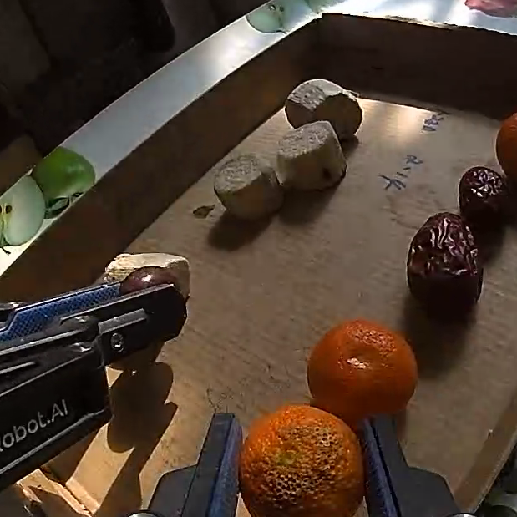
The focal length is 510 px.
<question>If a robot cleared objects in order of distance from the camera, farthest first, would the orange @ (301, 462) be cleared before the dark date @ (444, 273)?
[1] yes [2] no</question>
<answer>[2]</answer>
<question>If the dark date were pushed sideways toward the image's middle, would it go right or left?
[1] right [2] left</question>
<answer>[2]</answer>
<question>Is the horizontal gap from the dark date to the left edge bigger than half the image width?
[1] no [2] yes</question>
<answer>[2]</answer>
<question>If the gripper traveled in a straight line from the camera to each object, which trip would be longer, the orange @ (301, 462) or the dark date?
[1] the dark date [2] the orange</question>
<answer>[1]</answer>
